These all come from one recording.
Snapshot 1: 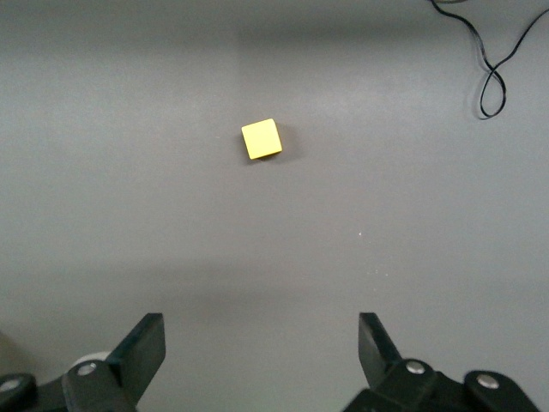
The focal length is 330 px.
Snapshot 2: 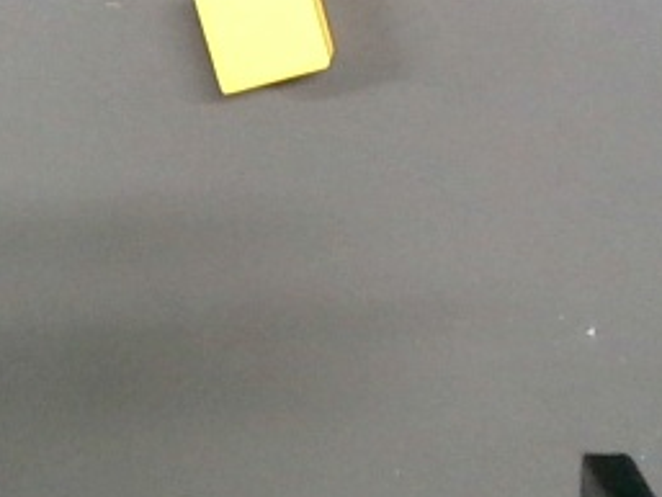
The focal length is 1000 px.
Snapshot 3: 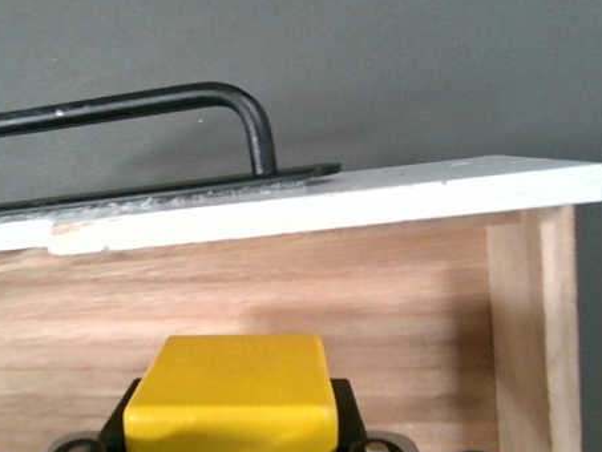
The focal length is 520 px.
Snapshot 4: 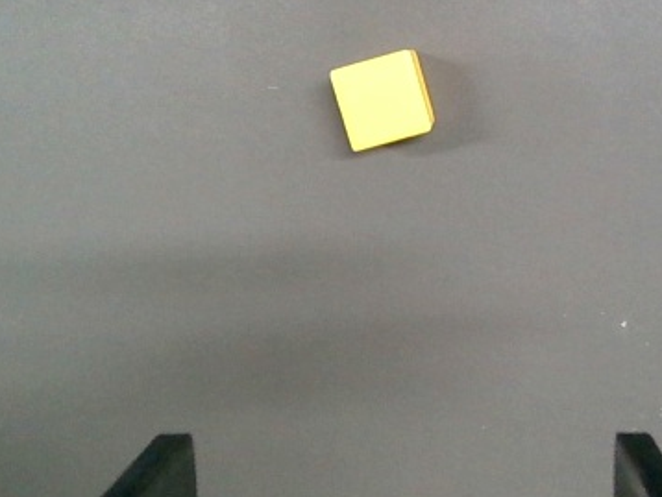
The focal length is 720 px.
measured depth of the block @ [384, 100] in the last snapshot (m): 0.421
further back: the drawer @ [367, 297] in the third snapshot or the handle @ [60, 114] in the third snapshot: drawer
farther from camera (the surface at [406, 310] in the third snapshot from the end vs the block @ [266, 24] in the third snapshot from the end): surface at [406, 310] in the third snapshot from the end
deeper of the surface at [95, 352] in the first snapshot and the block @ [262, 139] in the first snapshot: surface at [95, 352] in the first snapshot
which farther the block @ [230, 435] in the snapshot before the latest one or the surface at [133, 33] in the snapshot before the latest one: surface at [133, 33] in the snapshot before the latest one
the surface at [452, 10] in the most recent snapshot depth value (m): 0.446
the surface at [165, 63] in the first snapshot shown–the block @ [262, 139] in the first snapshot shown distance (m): 0.211
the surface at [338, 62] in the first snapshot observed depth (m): 0.527
